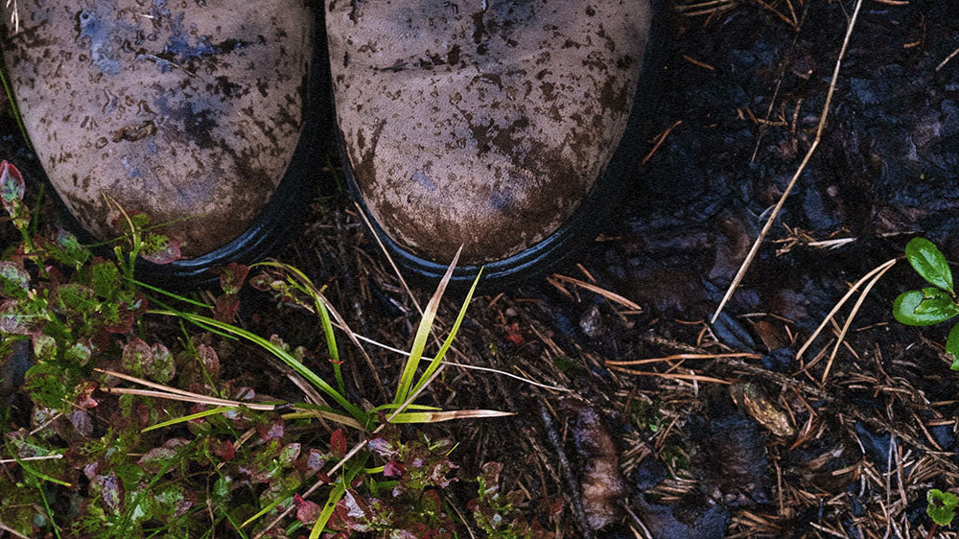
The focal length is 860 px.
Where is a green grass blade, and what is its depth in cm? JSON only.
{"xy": [280, 355], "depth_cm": 28.4}
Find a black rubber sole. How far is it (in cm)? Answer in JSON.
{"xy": [272, 213], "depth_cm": 29.2}
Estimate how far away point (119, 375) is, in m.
0.266
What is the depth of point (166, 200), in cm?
27.5
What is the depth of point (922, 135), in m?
0.284
